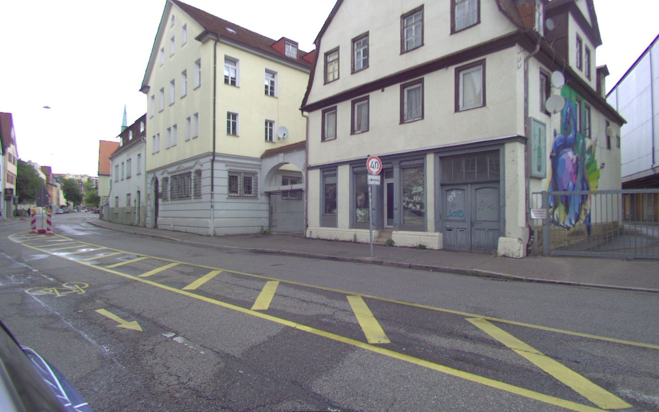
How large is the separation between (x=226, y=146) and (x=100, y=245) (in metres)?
7.88

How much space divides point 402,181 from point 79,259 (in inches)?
452

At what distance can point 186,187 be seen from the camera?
21.8m

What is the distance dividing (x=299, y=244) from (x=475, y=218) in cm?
703

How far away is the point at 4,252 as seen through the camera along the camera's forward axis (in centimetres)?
1271

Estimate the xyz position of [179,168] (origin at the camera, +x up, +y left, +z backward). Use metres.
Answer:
(2.29, 9.34, -22.11)

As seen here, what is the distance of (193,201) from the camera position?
67.5ft

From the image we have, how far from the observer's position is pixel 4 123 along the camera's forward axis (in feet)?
154

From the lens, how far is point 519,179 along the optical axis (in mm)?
10461

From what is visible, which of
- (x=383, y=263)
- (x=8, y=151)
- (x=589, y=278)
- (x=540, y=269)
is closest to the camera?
(x=589, y=278)

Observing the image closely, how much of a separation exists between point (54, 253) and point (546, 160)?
1747 centimetres

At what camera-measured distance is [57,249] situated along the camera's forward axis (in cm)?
1328

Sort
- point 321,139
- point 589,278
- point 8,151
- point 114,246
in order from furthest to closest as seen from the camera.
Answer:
1. point 8,151
2. point 321,139
3. point 114,246
4. point 589,278

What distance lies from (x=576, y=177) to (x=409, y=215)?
747cm

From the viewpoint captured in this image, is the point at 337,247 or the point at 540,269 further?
the point at 337,247

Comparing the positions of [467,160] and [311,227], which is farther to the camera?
[311,227]

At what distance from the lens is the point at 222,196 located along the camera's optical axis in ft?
63.9

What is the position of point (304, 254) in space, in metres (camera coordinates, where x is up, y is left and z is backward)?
(-1.70, 0.71, -11.99)

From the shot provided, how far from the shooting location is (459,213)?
12.1m

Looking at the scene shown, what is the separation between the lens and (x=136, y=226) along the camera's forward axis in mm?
29154

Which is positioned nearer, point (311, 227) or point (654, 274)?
point (654, 274)

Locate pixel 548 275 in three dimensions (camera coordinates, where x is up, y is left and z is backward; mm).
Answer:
(-1640, -5337, -8163)

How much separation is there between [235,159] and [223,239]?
4.82m
